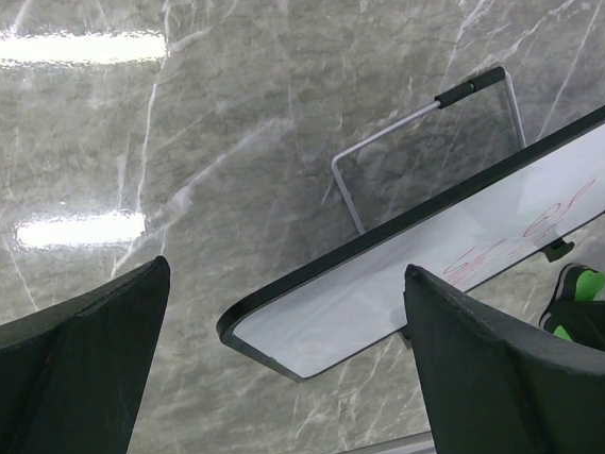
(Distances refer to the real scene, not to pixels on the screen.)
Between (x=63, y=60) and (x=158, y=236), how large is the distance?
0.120m

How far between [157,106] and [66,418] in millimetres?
210

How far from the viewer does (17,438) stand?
0.072m

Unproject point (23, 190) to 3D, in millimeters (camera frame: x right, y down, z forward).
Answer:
(-172, -22, 253)

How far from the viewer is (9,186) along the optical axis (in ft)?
0.823

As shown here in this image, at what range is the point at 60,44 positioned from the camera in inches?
9.21

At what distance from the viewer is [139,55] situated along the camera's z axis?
0.246m

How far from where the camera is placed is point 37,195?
25.6cm

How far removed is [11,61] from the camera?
0.230 meters

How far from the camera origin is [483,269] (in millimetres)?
298

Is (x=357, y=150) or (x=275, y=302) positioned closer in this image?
(x=275, y=302)

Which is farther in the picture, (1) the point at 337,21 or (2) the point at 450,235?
(1) the point at 337,21

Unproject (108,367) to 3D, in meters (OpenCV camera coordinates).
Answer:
(-0.049, 0.035, 0.104)

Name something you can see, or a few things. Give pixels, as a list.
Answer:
- thin wire prop (390, 129)

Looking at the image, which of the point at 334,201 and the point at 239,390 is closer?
the point at 334,201

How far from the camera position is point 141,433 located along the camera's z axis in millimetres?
332

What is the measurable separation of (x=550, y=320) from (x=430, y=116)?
24.1cm

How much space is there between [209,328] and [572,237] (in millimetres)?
336
